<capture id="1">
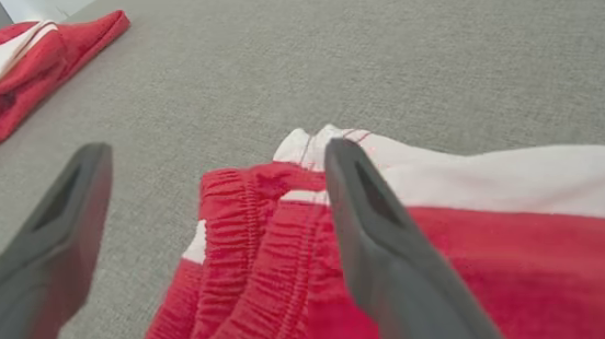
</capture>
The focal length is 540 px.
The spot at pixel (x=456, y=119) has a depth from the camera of 231 millimeters.
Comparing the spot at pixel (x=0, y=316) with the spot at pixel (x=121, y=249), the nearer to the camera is the spot at pixel (x=0, y=316).
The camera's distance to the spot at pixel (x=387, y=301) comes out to 79 millimeters.
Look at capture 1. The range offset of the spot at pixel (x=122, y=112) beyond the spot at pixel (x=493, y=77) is 64 millimeters.
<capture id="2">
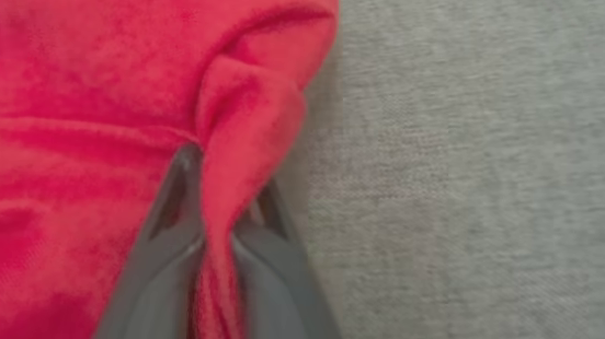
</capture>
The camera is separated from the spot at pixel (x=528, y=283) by 111 millimeters.
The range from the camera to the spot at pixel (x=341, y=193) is 124 millimeters.
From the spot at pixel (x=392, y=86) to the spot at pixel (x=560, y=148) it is 39 millimeters.
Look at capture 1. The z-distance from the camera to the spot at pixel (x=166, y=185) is 251 millimeters.
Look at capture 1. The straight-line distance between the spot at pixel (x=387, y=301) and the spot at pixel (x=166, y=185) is 188 millimeters.
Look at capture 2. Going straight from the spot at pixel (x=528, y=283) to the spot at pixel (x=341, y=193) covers 41 millimeters.
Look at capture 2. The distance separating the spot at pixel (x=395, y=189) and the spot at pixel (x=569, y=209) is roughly 35 millimeters.
